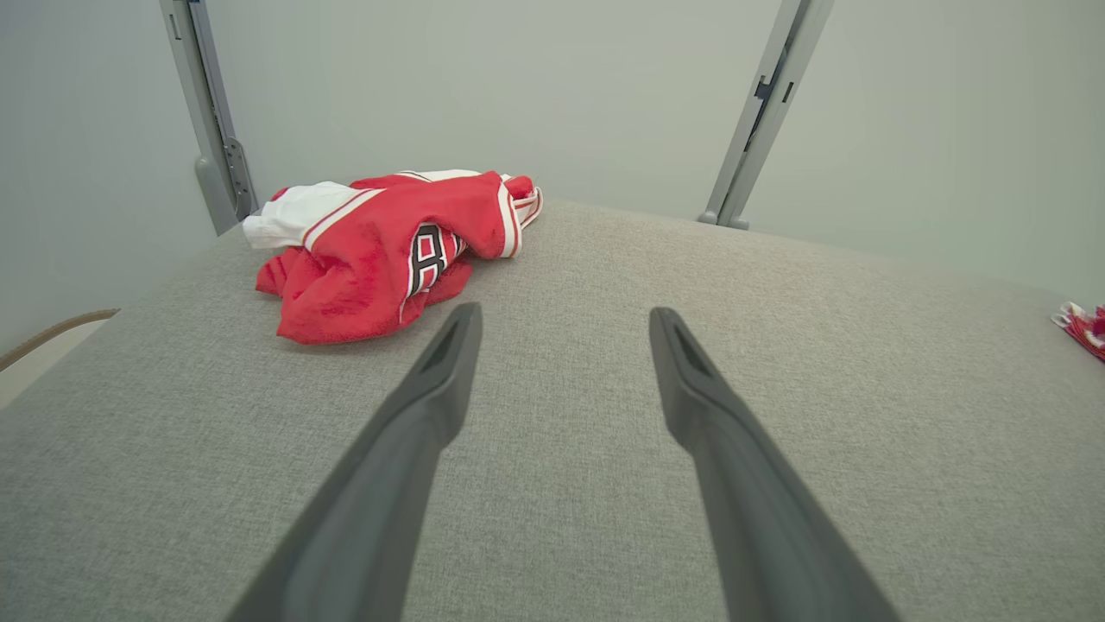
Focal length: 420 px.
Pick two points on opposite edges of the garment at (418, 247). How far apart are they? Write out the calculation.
Actual size ≈ 18.6 cm
Opposite edges: (258, 274), (522, 231)
Apparent size = √((522 − 258)² + (274 − 231)²) = 267 px
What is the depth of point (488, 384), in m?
0.249
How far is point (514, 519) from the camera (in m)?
0.196
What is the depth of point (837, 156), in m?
0.782
